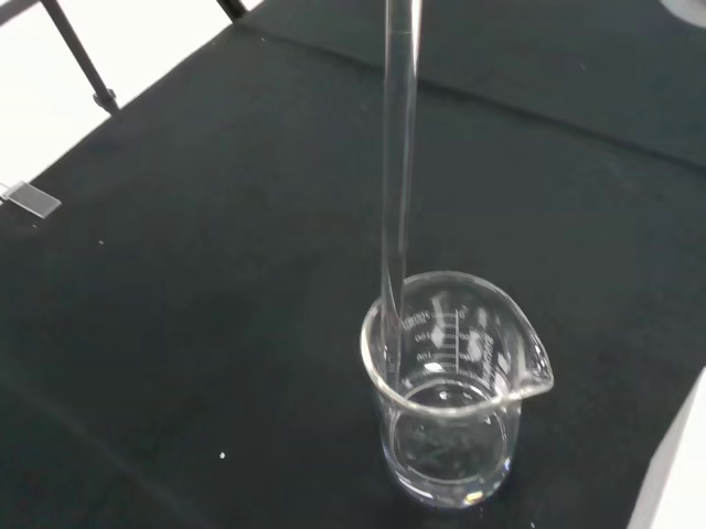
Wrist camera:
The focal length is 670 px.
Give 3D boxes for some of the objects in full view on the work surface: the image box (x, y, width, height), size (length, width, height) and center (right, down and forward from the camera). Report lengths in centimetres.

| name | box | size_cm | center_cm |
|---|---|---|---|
| clear glass beaker | [361, 272, 193, 236] | [6.8, 6.7, 9.7] | [4.2, 6.1, 30.7] |

